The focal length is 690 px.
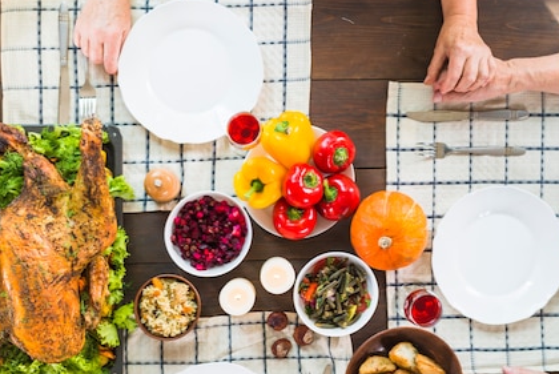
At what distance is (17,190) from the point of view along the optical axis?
4.44 feet

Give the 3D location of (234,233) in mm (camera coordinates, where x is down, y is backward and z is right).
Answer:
(97, -1420, -93)

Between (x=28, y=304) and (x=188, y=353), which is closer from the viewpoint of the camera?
(x=28, y=304)

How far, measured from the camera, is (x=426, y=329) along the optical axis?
4.98 feet

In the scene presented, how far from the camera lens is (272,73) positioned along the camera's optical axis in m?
1.56

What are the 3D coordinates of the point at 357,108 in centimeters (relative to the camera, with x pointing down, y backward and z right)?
(-18, -157, 18)

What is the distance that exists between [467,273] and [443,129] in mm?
331

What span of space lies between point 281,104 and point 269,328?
1.65 ft

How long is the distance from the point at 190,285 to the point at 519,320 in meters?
0.74

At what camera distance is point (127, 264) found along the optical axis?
1512mm

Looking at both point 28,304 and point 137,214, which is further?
point 137,214

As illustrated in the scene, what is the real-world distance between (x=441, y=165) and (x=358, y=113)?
222 mm

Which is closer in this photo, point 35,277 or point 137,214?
point 35,277

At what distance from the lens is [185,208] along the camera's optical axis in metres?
1.44

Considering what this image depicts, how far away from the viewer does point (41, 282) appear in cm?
126

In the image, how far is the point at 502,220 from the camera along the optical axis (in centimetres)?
156

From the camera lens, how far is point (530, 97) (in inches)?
62.7

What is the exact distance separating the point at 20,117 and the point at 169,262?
46 centimetres

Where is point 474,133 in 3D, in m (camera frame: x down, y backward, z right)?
(-0.12, -1.59, 0.45)

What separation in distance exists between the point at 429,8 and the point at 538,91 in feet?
1.01

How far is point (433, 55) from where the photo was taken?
5.18ft
